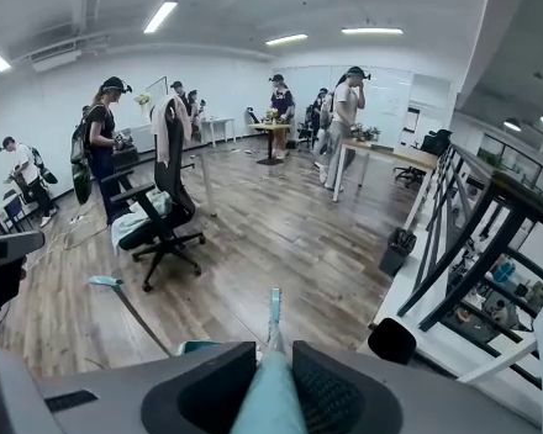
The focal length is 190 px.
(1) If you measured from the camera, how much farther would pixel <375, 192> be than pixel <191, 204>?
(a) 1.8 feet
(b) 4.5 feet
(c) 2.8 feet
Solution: (b) 4.5 feet
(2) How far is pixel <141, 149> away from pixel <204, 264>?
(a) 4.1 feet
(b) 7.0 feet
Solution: (a) 4.1 feet
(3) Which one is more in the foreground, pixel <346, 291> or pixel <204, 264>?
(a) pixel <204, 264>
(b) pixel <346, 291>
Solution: (b) pixel <346, 291>
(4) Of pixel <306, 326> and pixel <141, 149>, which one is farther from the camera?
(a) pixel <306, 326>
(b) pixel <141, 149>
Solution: (b) pixel <141, 149>
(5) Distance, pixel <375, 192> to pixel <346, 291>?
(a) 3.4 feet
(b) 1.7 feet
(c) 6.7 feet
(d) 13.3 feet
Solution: (c) 6.7 feet
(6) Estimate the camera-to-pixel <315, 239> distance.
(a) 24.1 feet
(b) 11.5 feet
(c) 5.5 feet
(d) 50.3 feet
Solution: (c) 5.5 feet
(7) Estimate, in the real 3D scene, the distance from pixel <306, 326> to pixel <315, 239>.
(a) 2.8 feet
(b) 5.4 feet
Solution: (a) 2.8 feet
